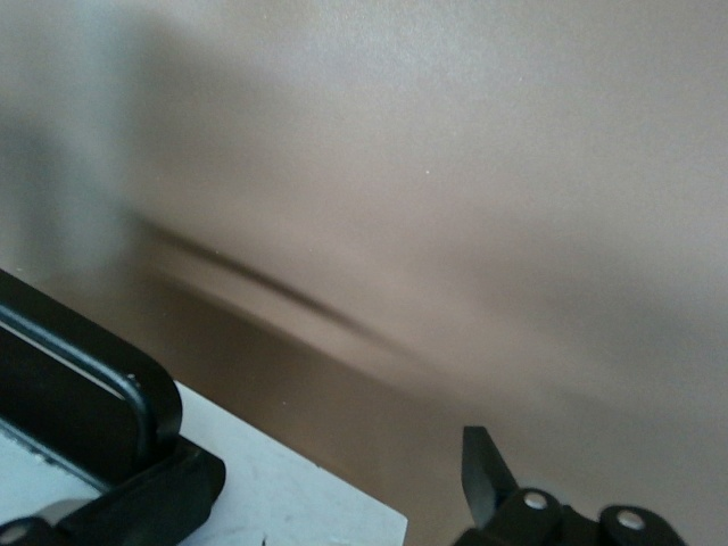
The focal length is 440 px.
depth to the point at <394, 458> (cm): 29
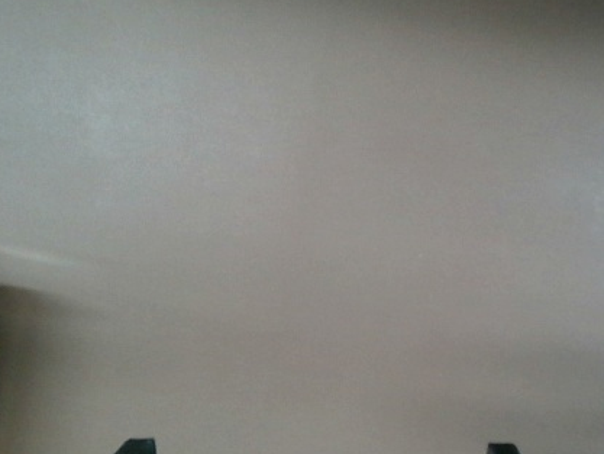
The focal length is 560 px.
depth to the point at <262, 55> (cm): 54
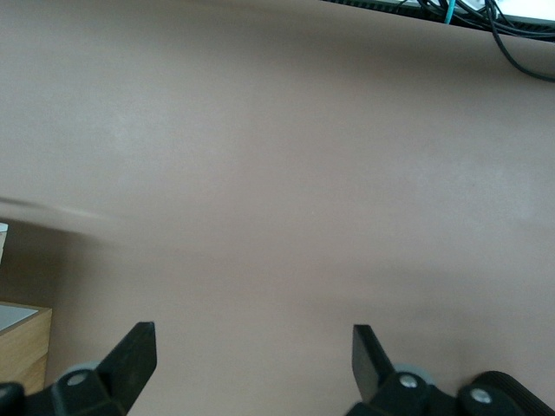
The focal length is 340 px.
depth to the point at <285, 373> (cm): 56
